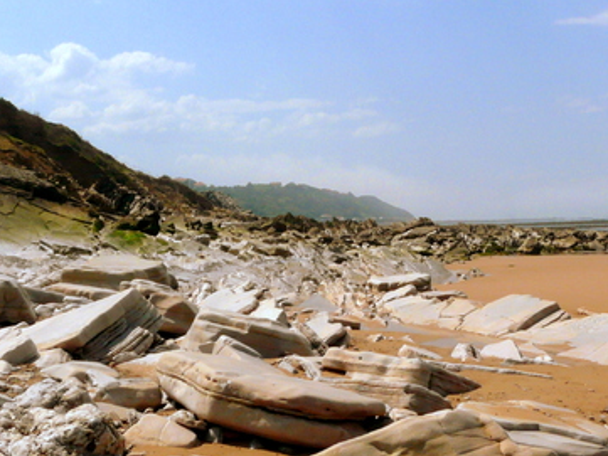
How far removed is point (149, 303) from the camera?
9.37 meters

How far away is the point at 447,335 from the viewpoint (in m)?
12.5

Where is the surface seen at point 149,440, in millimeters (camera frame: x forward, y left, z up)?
(5717, 1203, -1668)

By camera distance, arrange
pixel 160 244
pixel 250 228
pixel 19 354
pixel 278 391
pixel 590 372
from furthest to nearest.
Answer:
pixel 250 228 > pixel 160 244 > pixel 590 372 > pixel 19 354 > pixel 278 391

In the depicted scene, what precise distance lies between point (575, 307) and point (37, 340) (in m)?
11.0

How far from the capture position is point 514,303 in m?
13.1

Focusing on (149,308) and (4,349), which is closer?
(4,349)

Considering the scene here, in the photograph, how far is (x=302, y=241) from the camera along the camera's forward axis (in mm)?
27979

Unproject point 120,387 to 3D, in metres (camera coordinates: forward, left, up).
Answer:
(6.53, 1.62, -1.43)

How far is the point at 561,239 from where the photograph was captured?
116ft

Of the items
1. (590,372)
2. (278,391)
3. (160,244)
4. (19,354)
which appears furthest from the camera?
(160,244)

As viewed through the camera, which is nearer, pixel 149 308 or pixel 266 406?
pixel 266 406

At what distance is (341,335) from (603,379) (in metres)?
3.74

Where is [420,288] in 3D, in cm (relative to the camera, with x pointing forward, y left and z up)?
(1678, -273, -143)

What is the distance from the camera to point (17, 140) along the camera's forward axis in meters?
33.7

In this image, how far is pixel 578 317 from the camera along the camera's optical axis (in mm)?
13081

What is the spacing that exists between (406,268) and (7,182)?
1237cm

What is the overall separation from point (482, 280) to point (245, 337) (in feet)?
45.9

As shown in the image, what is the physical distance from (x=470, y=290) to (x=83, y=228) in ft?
36.6

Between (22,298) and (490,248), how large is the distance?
84.3 feet

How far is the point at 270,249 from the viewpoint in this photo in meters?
23.9

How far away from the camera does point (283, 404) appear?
18.3 ft

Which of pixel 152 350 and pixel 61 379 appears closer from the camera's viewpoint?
pixel 61 379
